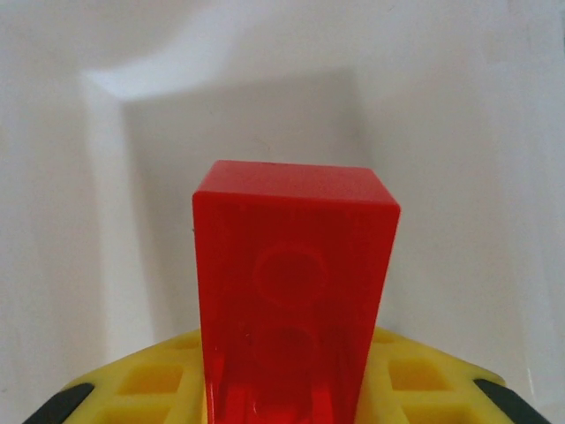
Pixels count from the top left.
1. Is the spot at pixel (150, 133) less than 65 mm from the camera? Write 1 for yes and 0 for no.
0
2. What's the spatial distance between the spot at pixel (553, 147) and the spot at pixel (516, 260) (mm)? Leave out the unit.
55
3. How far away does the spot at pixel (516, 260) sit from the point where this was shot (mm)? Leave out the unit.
161
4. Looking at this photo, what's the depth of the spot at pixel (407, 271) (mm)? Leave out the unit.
156
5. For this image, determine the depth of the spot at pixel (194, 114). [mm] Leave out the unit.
147
